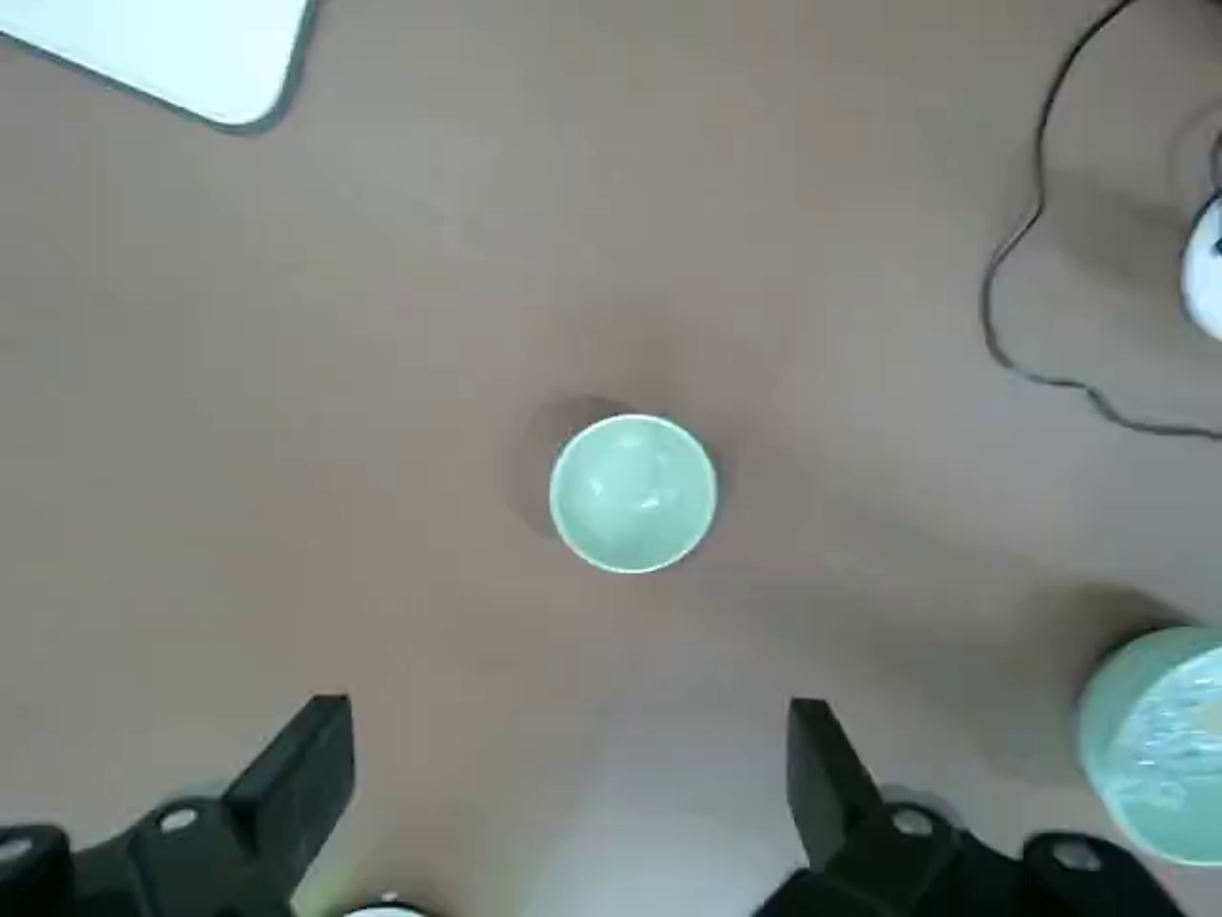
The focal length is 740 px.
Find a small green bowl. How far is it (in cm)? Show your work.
Position in the image: (632, 495)
Edge pixels: (548, 493), (718, 493)
Size in pixels = 718 - 548 = 170 px
Actual size: about 12.7 cm
Distance = focal length * actual size / size in pixels = 740 * 12.7 / 170 = 55.3 cm
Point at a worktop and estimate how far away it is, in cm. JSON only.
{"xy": [380, 287], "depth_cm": 55.5}
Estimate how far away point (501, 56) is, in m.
0.523
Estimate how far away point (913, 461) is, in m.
0.603
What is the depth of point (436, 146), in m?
0.534
